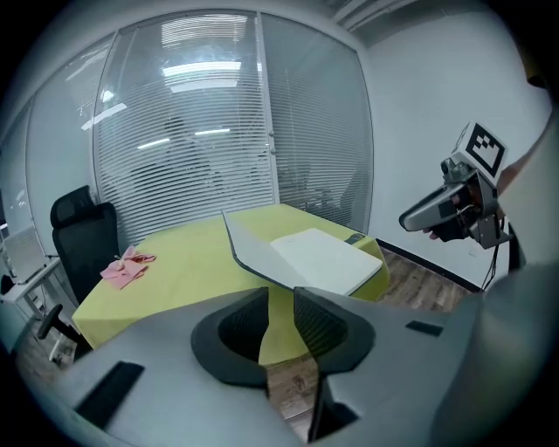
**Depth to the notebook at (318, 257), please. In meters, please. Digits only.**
0.245

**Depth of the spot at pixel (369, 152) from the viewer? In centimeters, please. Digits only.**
107.1

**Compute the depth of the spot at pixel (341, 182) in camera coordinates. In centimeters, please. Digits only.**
102.4

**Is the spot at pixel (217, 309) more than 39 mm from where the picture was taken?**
Yes.

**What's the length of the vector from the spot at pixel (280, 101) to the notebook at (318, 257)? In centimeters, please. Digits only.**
92.5

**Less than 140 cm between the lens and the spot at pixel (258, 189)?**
Yes.

